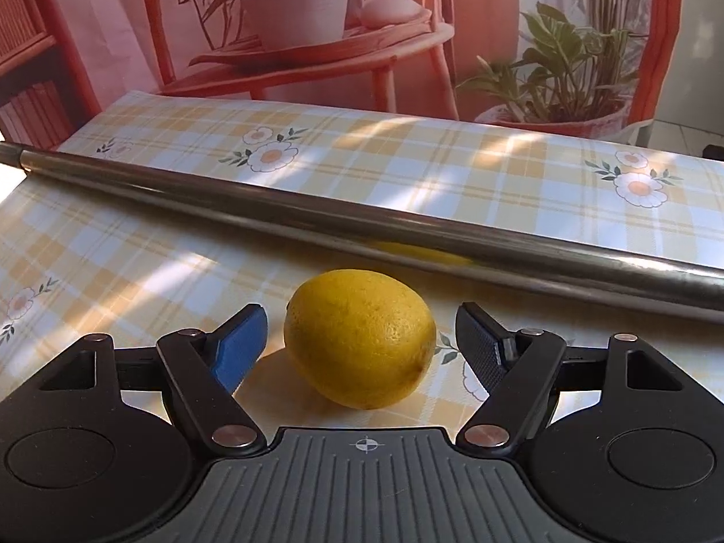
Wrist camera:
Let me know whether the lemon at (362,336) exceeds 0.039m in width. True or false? true
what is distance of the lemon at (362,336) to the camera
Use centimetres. approx. 14.9cm
